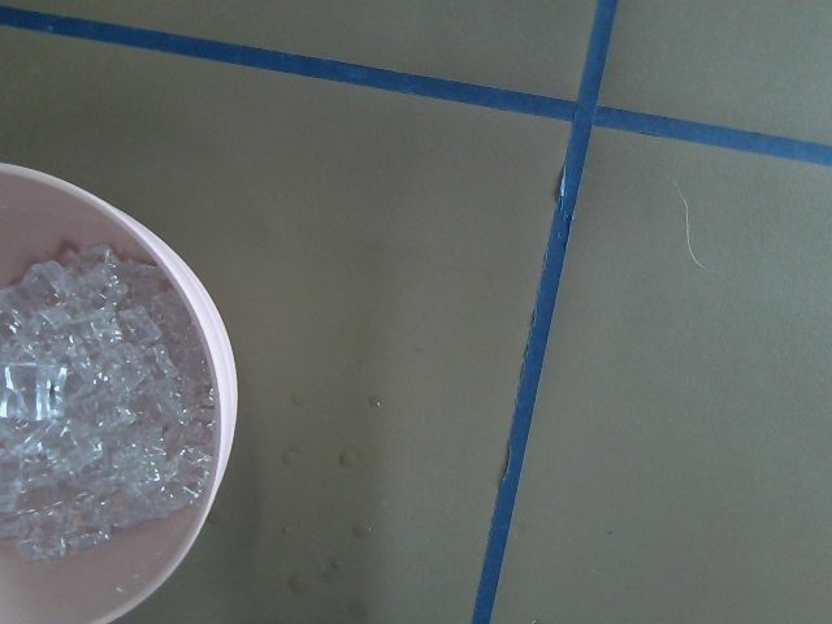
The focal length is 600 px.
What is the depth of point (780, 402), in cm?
32.6
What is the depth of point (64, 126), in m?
0.327
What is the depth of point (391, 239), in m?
0.326
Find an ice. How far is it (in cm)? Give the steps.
Pixel: (108, 390)
Opposite edges: (107, 246), (107, 541)
Size in pixels = 541 - 246 = 295 px
Real size: about 14.8 cm
Depth = focal length * real size / size in pixels = 600 * 14.8 / 295 = 30.1 cm
